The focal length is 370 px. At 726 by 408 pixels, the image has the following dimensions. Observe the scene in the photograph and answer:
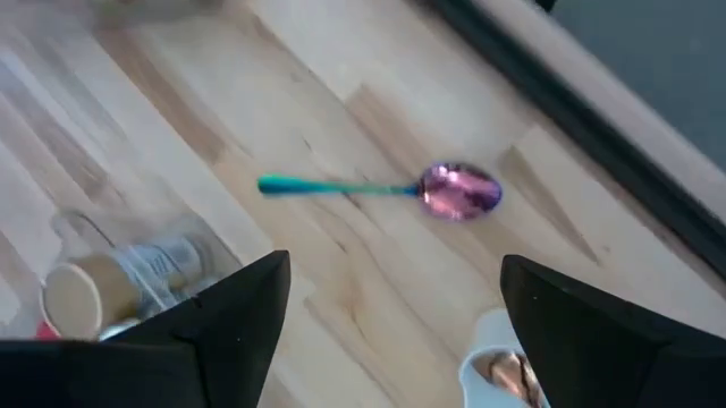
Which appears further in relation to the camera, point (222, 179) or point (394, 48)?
point (222, 179)

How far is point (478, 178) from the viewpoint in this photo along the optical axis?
26.2cm

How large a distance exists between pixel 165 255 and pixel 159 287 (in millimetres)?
32

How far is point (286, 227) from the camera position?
331mm

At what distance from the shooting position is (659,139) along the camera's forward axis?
234mm

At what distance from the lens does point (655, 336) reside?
2.38 inches

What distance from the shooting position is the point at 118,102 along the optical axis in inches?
14.78

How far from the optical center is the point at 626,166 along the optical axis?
23.9 cm

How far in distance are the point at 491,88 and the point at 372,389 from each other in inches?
10.46

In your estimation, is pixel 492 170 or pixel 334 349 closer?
pixel 492 170

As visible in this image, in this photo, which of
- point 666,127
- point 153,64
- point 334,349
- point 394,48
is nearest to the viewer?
point 666,127

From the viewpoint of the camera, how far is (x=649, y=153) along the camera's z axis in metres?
0.23

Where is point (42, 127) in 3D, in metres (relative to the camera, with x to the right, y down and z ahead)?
(-0.360, -0.088, 0.410)

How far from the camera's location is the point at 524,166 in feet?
0.88

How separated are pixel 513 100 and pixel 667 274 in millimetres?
159

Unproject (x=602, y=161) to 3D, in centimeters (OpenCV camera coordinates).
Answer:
(16.3, -3.0, 24.8)
